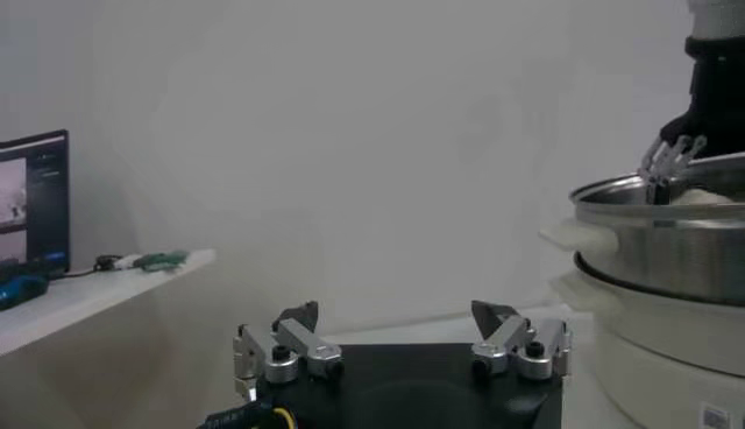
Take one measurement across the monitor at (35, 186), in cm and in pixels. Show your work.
Actual size: about 22.2 cm
Edges: (35, 136), (35, 265)
Apparent size = 265 - 136 = 129 px
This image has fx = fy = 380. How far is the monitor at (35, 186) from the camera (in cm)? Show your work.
Distance from the camera = focal length * actual size / apparent size = 380 * 22.2 / 129 = 65.4 cm
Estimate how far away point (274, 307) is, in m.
0.742
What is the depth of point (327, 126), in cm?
68.1
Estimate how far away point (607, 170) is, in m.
0.637
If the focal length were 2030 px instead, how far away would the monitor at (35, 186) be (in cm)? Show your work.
Distance from the camera = focal length * actual size / apparent size = 2030 * 22.2 / 129 = 349.3 cm
